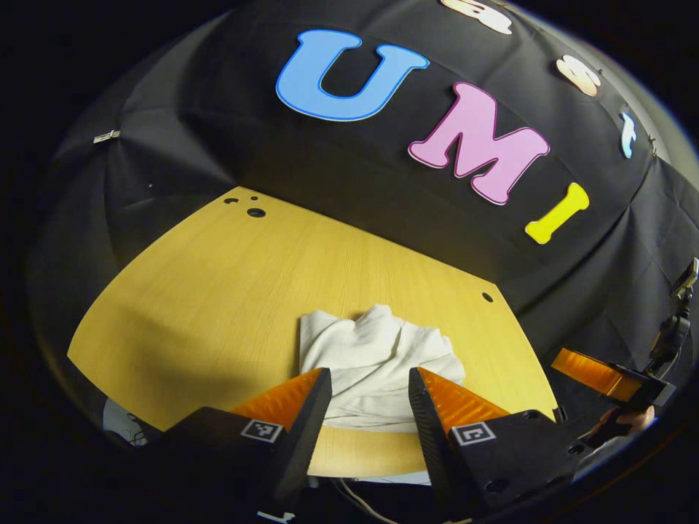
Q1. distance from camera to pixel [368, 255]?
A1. 0.708 meters

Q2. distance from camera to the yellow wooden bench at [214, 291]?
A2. 0.371 meters

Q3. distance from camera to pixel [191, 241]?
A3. 0.439 meters

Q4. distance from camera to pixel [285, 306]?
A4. 0.418 meters

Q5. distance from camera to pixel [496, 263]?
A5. 0.816 meters

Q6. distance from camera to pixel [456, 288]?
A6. 0.760 meters

